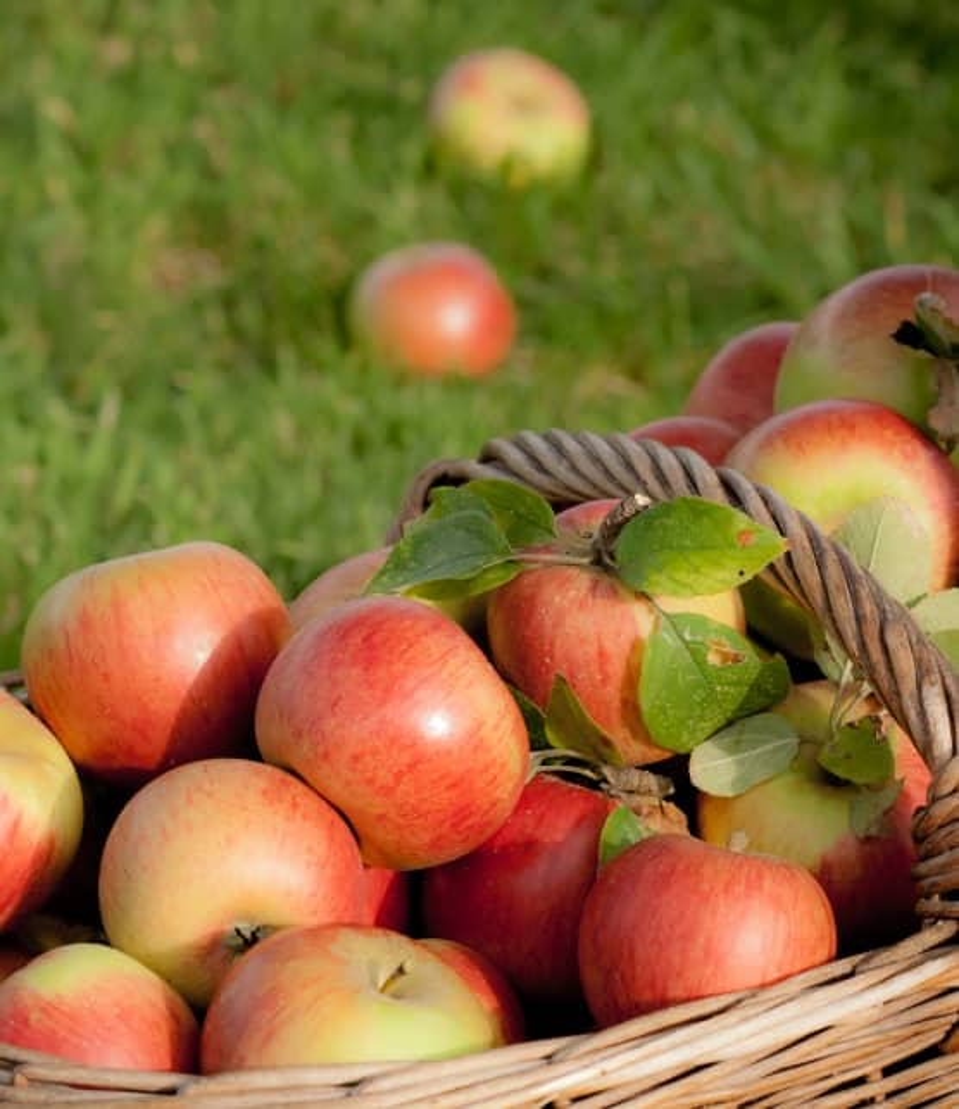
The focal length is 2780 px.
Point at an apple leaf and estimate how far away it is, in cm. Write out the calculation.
Pixel: (694, 549)
Opposite edges: (616, 552), (785, 542)
Size in the image = sqrt((785 - 616)^2 + (552 - 542)^2) = 169 px
Actual size ≈ 4.9 cm
Depth = focal length * actual size / size in the image = 2780 * 4.9 / 169 = 80.6 cm
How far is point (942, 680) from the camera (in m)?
0.767
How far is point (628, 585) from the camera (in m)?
0.826
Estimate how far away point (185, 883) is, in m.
0.776
